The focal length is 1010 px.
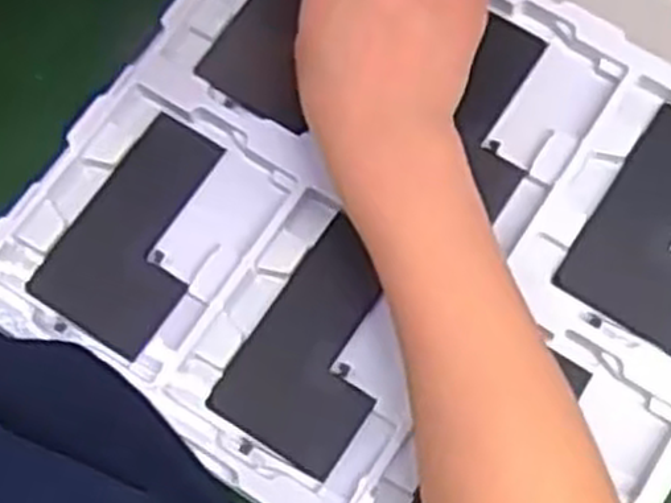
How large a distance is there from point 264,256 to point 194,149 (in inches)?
2.65

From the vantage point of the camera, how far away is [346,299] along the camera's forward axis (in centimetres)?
46.7

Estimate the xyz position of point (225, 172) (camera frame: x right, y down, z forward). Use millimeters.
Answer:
(-53, -38, 497)

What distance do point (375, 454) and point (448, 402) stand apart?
80 millimetres

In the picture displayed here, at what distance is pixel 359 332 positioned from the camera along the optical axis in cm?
45.9

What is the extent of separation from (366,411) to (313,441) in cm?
2.7

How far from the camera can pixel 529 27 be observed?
1.664 feet

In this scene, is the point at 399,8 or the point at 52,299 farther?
the point at 52,299

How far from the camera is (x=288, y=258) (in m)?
0.475

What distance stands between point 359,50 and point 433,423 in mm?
159

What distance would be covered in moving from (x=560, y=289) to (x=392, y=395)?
0.300ft

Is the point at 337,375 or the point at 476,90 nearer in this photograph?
the point at 337,375

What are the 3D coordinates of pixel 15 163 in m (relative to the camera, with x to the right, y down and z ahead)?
(-0.161, -0.044, 0.523)

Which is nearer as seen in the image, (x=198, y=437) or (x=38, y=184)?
(x=198, y=437)

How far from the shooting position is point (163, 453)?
437 millimetres

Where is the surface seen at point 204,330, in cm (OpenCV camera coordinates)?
(-6.0, 3.6, 46.8)

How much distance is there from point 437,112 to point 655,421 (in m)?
0.165

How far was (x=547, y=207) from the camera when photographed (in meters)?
0.472

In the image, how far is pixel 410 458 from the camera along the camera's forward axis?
0.438m

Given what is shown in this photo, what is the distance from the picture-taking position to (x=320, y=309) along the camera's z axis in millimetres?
466

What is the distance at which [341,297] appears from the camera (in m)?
0.467
